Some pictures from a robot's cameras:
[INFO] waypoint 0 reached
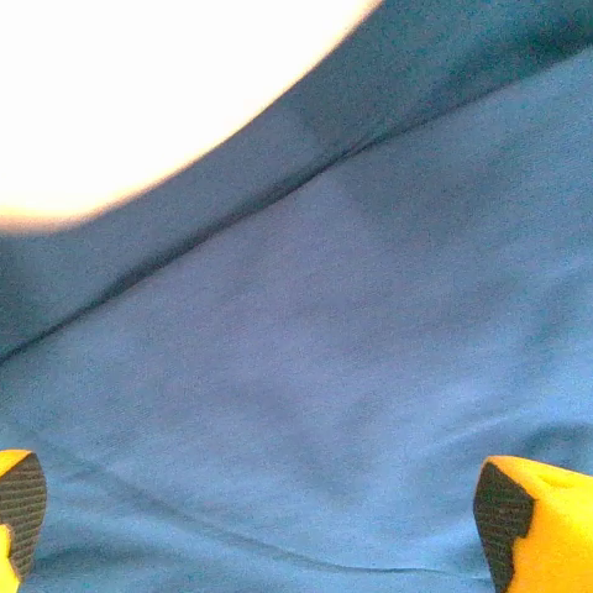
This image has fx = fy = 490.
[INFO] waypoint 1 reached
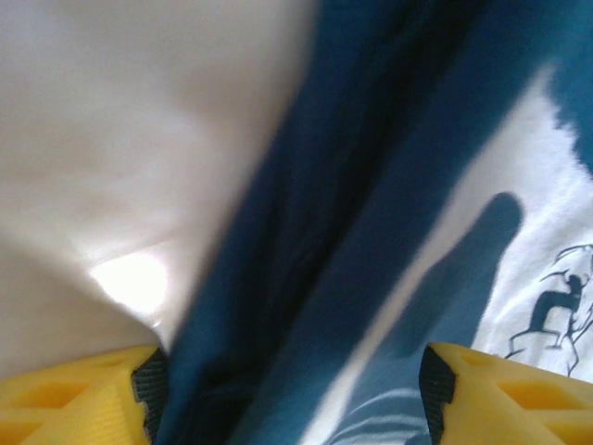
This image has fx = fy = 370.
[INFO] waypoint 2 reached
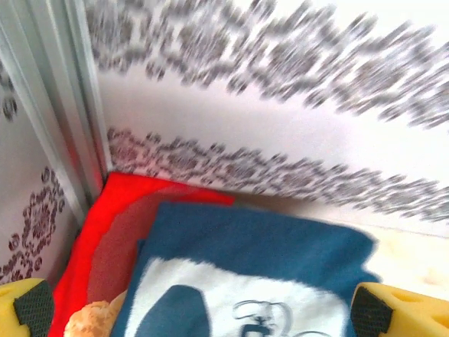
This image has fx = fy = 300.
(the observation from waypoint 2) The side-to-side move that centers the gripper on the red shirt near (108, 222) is 9.0 cm to the left.
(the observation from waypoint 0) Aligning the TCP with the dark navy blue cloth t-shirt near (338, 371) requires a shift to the right.
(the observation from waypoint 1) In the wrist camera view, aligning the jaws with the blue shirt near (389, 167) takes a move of 2.1 cm to the right and 4.8 cm up.
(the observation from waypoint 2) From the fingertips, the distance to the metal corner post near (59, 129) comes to 19.6 cm.
